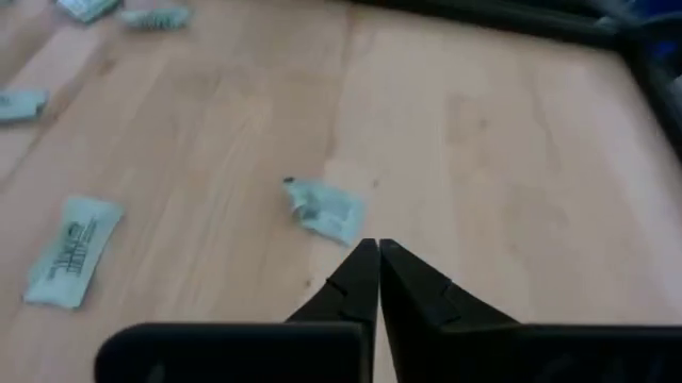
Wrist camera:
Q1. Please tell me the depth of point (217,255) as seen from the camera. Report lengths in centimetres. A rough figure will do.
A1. 20 centimetres, roughly.

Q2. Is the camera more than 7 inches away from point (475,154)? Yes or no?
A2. Yes

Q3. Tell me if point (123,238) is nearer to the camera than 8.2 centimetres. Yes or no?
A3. No

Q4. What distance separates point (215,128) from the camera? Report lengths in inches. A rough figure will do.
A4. Its depth is about 10 inches.

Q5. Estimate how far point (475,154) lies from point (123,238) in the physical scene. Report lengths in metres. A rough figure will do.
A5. I get 0.25 metres.

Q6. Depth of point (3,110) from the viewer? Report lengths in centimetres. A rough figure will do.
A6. Somewhere near 23 centimetres.

